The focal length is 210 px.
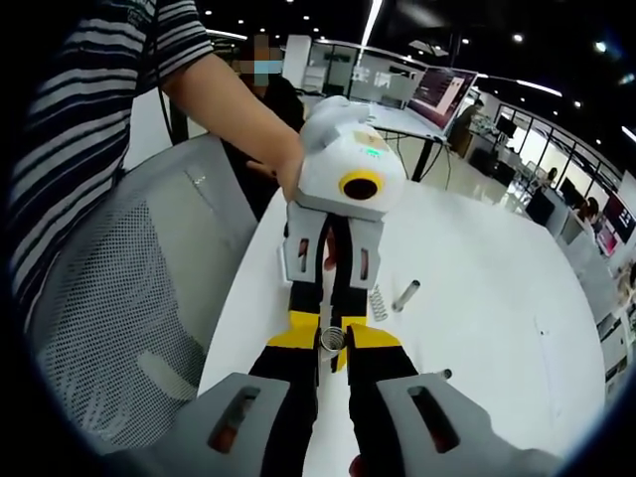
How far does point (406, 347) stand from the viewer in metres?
0.221

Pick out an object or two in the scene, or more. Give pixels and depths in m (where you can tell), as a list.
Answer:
- mesh chair (130, 297)
- pin (404, 296): 0.239 m

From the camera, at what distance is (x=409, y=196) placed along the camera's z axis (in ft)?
1.652

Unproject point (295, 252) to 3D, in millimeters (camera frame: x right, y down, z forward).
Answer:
(-23, 13, 154)

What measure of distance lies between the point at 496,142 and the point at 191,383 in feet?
18.652

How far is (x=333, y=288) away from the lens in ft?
0.562

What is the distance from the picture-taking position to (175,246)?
207 millimetres

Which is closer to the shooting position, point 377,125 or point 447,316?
point 447,316

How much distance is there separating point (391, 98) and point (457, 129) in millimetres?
1792

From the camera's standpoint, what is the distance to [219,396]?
43 millimetres

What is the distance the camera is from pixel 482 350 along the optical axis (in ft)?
0.702

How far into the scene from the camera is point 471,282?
1.029ft

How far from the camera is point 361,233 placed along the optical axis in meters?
0.172

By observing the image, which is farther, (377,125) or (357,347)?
(377,125)

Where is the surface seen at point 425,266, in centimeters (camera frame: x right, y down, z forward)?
(17.0, 5.5, 32.9)

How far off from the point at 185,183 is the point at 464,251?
50.7 cm

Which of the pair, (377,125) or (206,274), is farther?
(377,125)

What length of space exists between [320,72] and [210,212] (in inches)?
223.01
